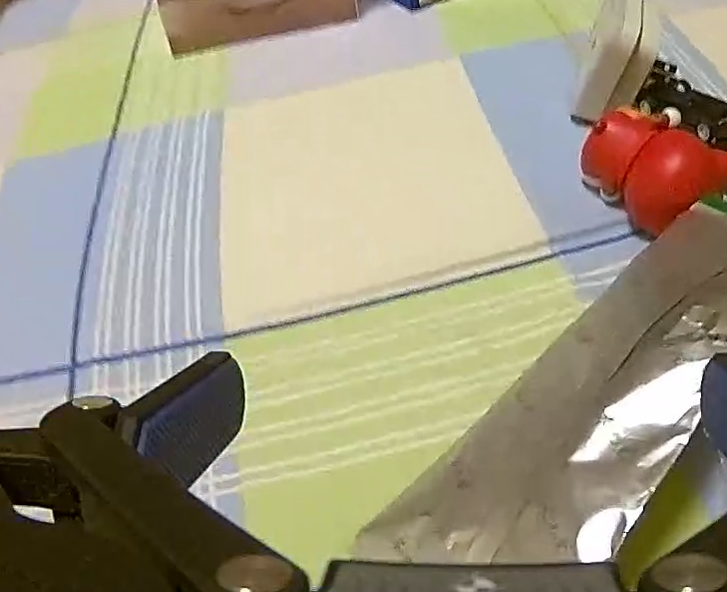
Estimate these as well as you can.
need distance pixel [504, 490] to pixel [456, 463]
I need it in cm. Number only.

2.3

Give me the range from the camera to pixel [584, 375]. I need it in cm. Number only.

21.8

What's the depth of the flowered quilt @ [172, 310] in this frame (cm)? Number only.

Not in this picture

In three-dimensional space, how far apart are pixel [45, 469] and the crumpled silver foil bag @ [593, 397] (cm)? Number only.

16.0

